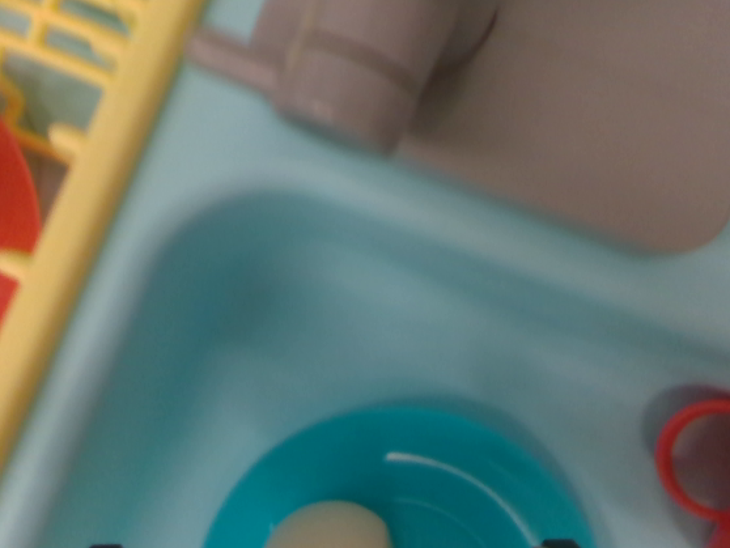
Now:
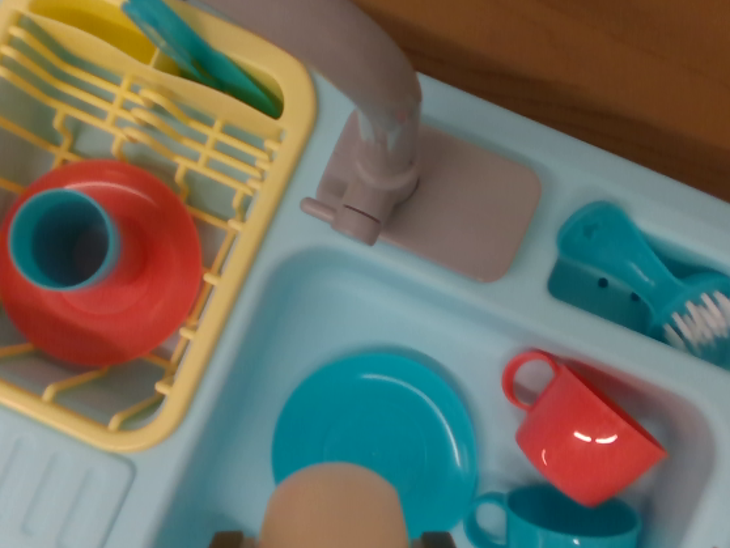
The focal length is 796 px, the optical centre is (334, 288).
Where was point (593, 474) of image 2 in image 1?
out of view
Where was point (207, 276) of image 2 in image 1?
[2, 260]
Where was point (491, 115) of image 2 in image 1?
out of view
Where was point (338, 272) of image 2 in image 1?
[317, 251]
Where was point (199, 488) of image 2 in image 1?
out of view
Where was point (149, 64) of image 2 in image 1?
out of view
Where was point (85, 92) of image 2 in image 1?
out of view
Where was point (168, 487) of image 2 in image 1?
out of view
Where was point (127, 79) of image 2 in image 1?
out of view
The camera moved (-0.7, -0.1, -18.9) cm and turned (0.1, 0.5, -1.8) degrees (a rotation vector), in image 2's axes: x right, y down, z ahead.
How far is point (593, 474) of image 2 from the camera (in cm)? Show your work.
Same point in image 1: out of view, so can't triangulate
Depth by eye ≈ 34.1 cm
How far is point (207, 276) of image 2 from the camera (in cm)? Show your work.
Same point in image 1: (2, 260)
Lens distortion: small
Without the rotation = (2, 260) rotated by (-0.1, -0.5, 1.8) degrees = (-5, 251)
Disparity in x = -5 − 207 = -212 px
Pixels from centre = -5 − 334 = -339 px
Depth = (focal length × move right − pixels from centre × move ahead) ÷ disparity = (796 × (-0.7) − (-339) × (-18.9)) ÷ (-212) = (-557.2 − 6407.1) ÷ (-212) = -6964.3 ÷ (-212) = 32.9 cm
